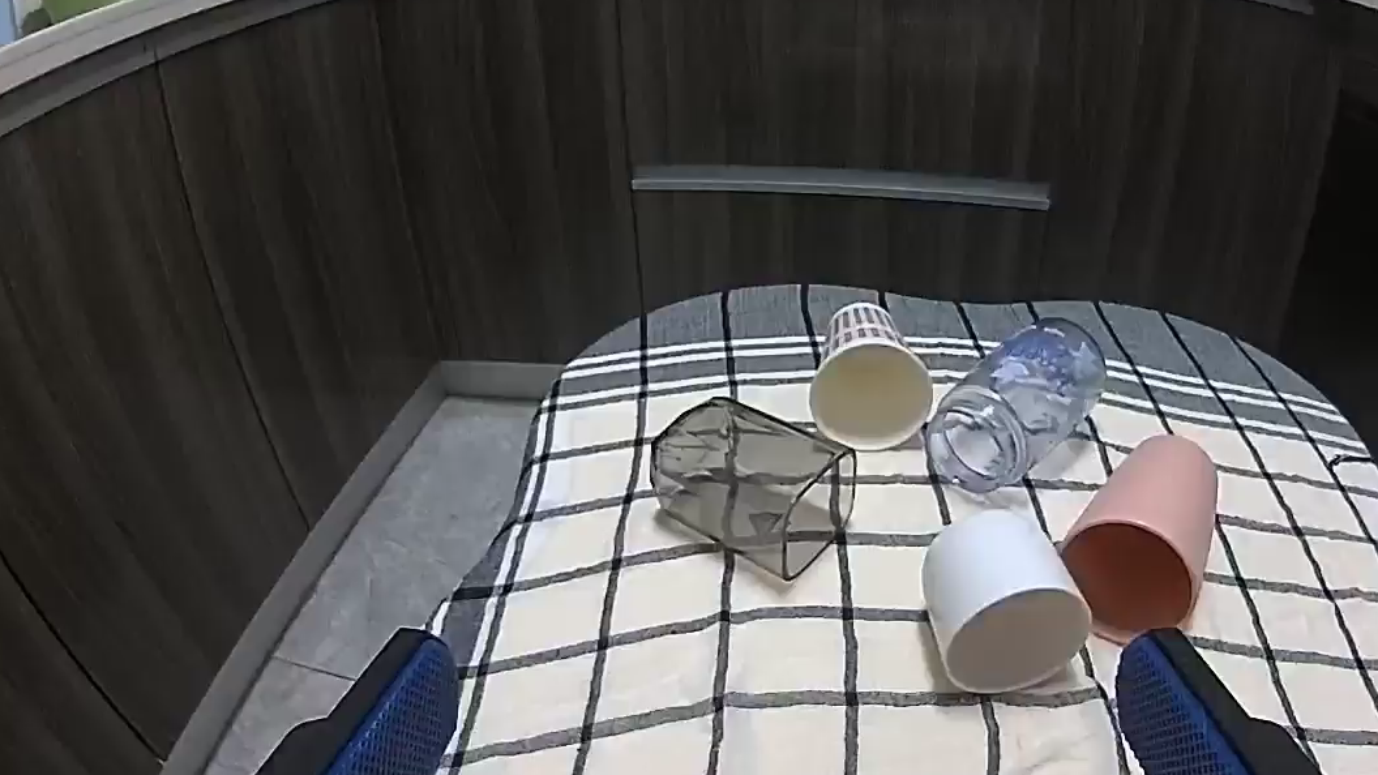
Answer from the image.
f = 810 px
Q1. To reach the white cup located at (1002, 600), which way would the smoky square cup located at (752, 486) need to slide across the image, right or left?
A1. right

Q2. Considering only the vertical axis of the image, is the cream paper cup located at (869, 379) down or up from the white cup located at (1002, 600)?
A2. up

Q3. Is the white cup located at (1002, 600) at a larger or smaller distance from the camera than the cream paper cup located at (869, 379)? Say farther or closer.
A3. closer

Q4. Would the white cup located at (1002, 600) turn out narrow enough for fingers spreading to 4 cm?
A4. No.

Q5. Suppose the fingers open to 4 cm. Is the smoky square cup located at (752, 486) too wide to slip between them?
A5. Yes.

